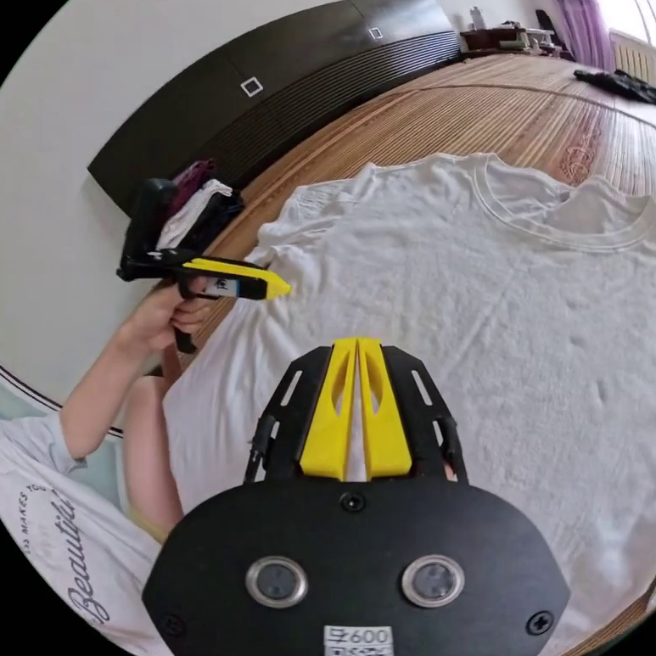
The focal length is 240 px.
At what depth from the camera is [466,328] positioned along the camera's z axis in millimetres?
158

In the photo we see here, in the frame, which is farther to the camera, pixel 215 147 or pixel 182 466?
pixel 215 147

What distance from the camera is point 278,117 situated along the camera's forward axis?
2.434ft

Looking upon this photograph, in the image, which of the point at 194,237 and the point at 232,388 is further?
the point at 194,237

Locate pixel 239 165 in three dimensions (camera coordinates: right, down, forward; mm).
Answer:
(-376, -644, 810)

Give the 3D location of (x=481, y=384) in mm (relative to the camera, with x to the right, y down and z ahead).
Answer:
(101, 39, 137)

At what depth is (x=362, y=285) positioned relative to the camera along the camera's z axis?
0.23 m

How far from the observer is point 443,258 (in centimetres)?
19.5

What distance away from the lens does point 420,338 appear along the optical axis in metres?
0.18

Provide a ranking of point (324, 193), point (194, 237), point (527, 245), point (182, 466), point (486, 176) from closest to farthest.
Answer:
point (527, 245)
point (486, 176)
point (182, 466)
point (324, 193)
point (194, 237)

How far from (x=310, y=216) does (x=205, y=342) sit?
9.83 inches

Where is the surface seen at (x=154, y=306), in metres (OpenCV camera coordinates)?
(-0.176, -0.018, 0.208)

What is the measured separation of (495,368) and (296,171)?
1.882 ft

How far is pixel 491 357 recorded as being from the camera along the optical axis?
13.9cm

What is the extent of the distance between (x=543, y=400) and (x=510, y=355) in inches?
1.53

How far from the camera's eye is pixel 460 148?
0.25 metres

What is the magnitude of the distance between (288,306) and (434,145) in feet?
1.10

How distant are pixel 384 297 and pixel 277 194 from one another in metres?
0.41

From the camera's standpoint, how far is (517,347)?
0.431 ft

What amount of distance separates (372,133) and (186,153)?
0.75 meters

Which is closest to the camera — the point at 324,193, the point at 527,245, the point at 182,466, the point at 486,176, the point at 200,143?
the point at 527,245

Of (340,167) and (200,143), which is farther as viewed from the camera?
(200,143)

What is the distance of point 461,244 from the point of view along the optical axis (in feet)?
0.62
